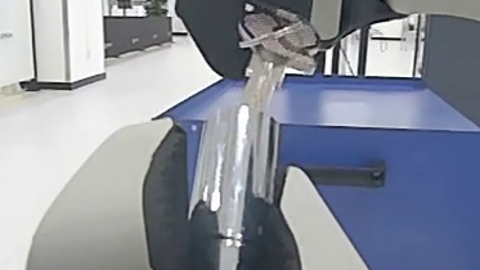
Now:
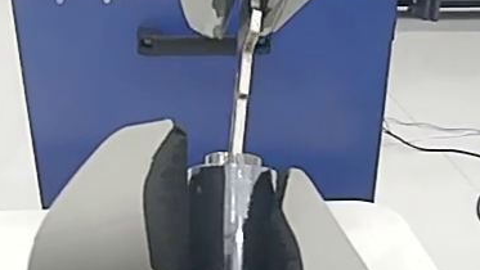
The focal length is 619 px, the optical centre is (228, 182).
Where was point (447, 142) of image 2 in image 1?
out of view
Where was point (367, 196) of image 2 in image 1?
out of view
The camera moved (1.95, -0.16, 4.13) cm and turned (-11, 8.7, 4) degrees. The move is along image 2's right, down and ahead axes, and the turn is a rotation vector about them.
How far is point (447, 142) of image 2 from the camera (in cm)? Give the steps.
Same point in image 1: out of view, so can't triangulate
Estimated depth ≈ 240.6 cm
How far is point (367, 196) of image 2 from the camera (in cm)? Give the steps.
Same point in image 1: out of view, so can't triangulate
Estimated depth ≈ 73.6 cm
